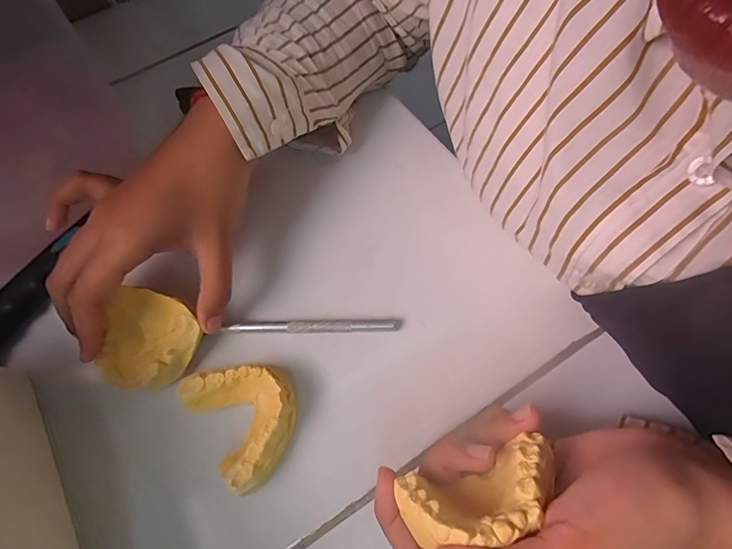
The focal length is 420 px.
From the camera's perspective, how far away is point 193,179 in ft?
0.748

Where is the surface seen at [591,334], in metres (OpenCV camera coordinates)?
(0.136, 0.036, 0.256)

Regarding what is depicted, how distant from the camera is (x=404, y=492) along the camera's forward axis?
0.573 feet

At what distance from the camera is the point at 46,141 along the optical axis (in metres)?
0.391

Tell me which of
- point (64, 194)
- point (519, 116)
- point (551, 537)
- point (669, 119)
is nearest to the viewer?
point (551, 537)

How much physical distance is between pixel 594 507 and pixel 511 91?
181 millimetres

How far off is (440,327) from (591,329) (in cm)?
9.0

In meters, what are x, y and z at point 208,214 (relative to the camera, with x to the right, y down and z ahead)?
(-0.087, -0.033, 0.235)

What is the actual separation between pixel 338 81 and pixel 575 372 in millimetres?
239

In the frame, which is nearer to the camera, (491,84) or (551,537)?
(551,537)

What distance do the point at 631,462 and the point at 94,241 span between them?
0.265 metres

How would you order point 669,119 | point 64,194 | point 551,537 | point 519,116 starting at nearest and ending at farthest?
point 551,537, point 669,119, point 519,116, point 64,194

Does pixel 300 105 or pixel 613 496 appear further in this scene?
pixel 300 105

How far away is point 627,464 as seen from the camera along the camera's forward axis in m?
0.161

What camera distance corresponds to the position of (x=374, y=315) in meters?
0.273

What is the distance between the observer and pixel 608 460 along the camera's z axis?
16.9 centimetres

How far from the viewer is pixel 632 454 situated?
16.7cm

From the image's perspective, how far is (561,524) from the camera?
146 millimetres

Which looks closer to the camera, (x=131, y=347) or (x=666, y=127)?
(x=666, y=127)

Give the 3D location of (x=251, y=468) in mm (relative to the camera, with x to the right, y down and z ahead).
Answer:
(-58, 99, 218)

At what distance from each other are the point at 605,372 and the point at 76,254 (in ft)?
0.980

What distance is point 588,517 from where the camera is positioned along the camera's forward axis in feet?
0.470

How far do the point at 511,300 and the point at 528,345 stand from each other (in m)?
0.029
